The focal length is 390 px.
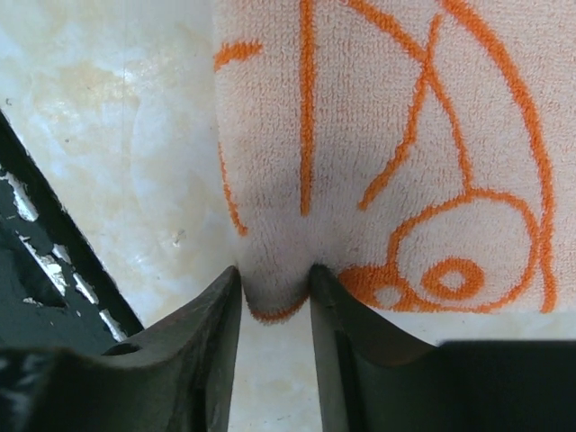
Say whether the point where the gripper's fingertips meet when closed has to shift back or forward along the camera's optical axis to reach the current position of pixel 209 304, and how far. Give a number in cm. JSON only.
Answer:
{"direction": "back", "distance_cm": 4.9}

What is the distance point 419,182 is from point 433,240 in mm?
24

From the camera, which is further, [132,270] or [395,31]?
[132,270]

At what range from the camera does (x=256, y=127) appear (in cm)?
12.3

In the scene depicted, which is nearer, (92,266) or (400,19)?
(400,19)

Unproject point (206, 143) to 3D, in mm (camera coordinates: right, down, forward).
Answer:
(-27, -24, 130)

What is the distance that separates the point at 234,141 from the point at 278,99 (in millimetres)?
19

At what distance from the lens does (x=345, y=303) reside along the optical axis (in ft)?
0.34

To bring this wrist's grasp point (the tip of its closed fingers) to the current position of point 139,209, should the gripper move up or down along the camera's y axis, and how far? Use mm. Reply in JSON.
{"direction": "up", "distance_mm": 24}

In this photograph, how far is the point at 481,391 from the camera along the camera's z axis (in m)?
0.03

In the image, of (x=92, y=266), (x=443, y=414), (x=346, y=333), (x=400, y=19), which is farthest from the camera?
(x=92, y=266)

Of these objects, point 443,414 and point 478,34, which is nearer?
point 443,414

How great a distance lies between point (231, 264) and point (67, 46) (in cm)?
8.8

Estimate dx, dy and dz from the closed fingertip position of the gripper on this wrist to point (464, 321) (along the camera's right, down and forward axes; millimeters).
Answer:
(84, 26, 25)

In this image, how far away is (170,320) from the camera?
90mm

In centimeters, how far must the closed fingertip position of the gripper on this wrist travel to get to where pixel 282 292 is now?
1.1

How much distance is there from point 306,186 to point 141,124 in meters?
0.06

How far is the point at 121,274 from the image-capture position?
0.14m

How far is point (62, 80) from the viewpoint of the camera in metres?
0.12

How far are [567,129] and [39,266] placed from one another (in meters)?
0.19

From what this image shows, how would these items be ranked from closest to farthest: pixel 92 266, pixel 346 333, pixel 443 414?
pixel 443 414 < pixel 346 333 < pixel 92 266

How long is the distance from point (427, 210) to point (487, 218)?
24mm

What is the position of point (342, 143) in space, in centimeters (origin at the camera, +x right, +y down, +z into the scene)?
(1.8, -2.4, 12.7)

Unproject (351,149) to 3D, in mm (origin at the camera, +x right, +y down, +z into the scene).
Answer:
(21, -22, 128)

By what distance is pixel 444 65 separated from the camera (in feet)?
0.40

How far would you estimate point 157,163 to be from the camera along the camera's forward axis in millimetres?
131

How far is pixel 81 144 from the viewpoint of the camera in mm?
125
